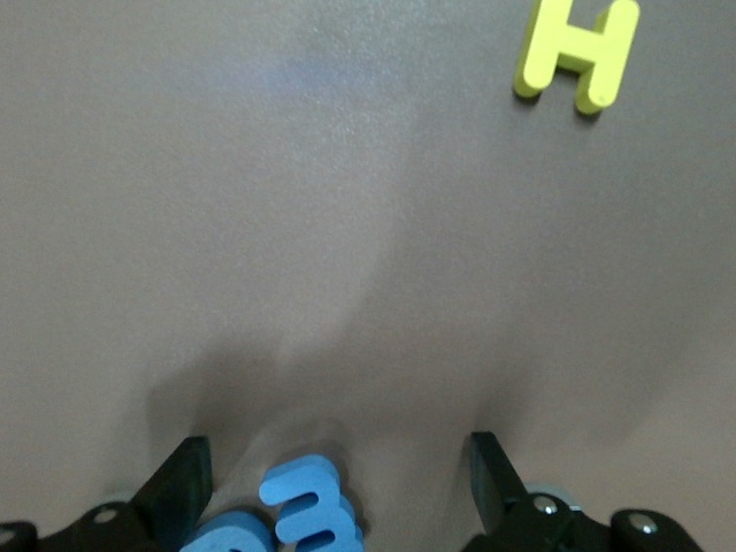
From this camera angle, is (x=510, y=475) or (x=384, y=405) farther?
(x=384, y=405)

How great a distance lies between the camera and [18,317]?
140mm

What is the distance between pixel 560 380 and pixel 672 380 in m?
0.038

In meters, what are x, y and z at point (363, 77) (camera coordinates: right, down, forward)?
(-0.002, -0.062, 0.137)

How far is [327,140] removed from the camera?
0.453 ft

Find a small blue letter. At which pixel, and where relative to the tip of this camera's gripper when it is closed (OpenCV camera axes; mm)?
(301, 514), offset (-11, 15, -24)

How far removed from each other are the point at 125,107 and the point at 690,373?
20.1 centimetres

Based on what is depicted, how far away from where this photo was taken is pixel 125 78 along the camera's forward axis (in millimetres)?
135

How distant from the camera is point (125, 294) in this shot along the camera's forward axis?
14.0 cm

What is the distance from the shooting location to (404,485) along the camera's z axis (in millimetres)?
149

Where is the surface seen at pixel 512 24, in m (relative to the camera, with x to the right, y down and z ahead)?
(0.044, -0.078, 0.136)

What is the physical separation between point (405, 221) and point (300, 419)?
2.86 inches

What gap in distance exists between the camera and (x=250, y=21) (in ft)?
0.441

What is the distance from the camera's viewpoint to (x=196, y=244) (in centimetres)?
14.0

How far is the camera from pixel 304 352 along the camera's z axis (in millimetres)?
143

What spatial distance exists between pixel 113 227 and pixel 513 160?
12.7 cm
